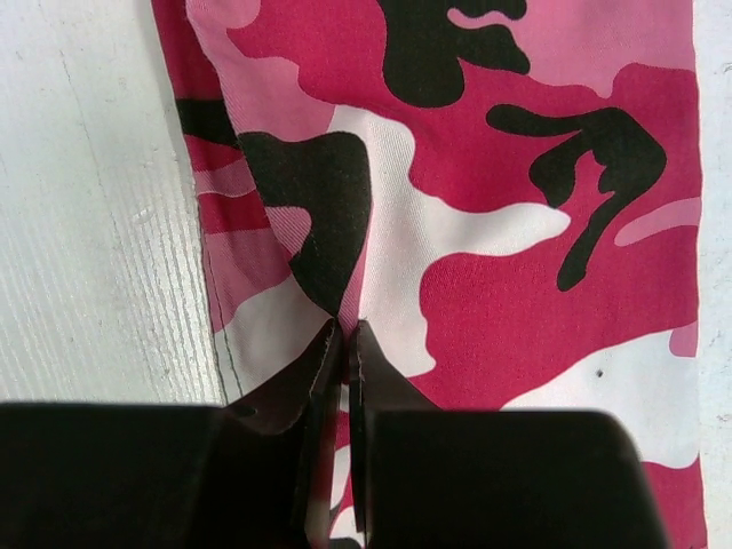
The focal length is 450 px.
distance from camera to the point at [416, 318]?
17.7 centimetres.

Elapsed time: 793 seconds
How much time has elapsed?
793 seconds

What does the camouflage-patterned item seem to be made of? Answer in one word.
Fabric

Estimate depth: the point at [283, 46].
The camera is 15.3 centimetres from the point at [283, 46].

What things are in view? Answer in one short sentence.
A camouflage-patterned cloth on a pale surface and a pair of dark gripper fingers are in view.

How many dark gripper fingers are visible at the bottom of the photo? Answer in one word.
Two

Depth check: which is nearer the camera, the point at [145, 413] or the point at [269, 359]?
The point at [145, 413] is in front.

